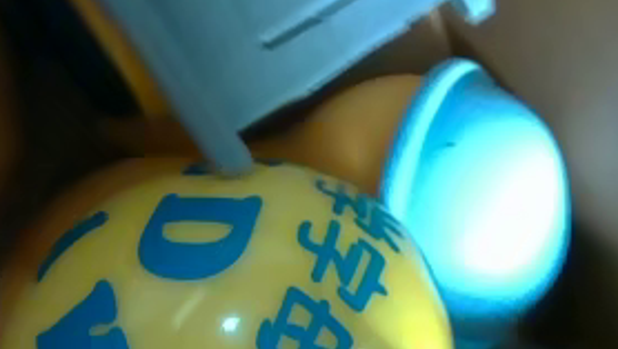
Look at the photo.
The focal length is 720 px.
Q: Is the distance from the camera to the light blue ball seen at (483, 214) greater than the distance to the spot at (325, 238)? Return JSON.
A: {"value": true}
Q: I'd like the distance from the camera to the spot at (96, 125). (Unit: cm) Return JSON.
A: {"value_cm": 15.2}
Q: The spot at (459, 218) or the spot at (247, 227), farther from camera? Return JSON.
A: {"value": "spot at (459, 218)"}
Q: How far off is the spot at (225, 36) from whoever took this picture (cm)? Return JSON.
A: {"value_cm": 9.4}
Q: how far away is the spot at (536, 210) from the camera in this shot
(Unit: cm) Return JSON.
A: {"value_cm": 13.7}
